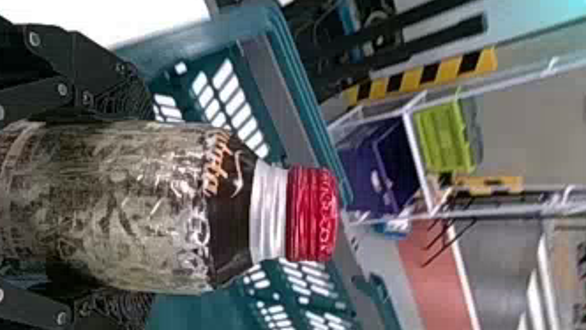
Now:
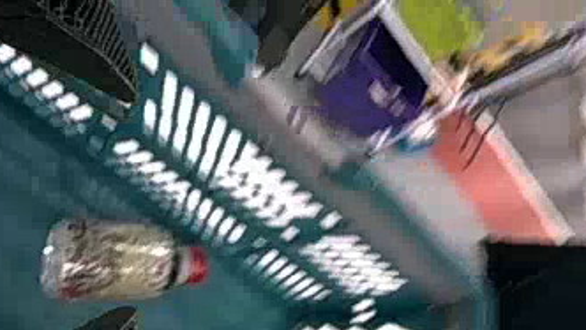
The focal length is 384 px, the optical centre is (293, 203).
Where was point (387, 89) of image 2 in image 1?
[381, 180]
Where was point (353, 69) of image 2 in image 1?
[362, 152]
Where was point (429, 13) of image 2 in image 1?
[440, 132]
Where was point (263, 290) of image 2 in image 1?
[254, 327]
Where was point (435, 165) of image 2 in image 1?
[398, 254]
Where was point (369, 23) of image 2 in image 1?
[389, 120]
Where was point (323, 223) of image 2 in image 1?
[335, 305]
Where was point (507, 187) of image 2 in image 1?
[451, 296]
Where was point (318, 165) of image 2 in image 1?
[352, 274]
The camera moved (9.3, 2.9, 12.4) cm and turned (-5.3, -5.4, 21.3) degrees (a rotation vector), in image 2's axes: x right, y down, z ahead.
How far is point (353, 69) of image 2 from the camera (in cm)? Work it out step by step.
Match in image 1: (362, 152)
Lens distortion: small
Without the rotation = (362, 152) rotated by (5.3, 5.4, -21.3) degrees = (370, 85)
Disparity in x = 370 - 353 = 17 px
Pixels from centre = 370 - 293 = 77 px
Depth = (focal length × move right - pixels from centre × move ahead) / disparity = (384 × 9.3 - 77 × 12.4) / 17 = (3571.2 - 954.8) / 17 = 2616.4 / 17 = 153.9 cm
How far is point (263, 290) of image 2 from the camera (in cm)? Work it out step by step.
Match in image 1: (254, 327)
Lens distortion: small
Without the rotation = (254, 327) rotated by (5.3, 5.4, -21.3) degrees = (330, 289)
Disparity in x = 330 - 263 = 67 px
Pixels from centre = 330 - 293 = 37 px
Depth = (focal length × move right - pixels from centre × move ahead) / disparity = (384 × 9.3 - 37 × 12.4) / 67 = (3571.2 - 458.8) / 67 = 3112.4 / 67 = 46.5 cm
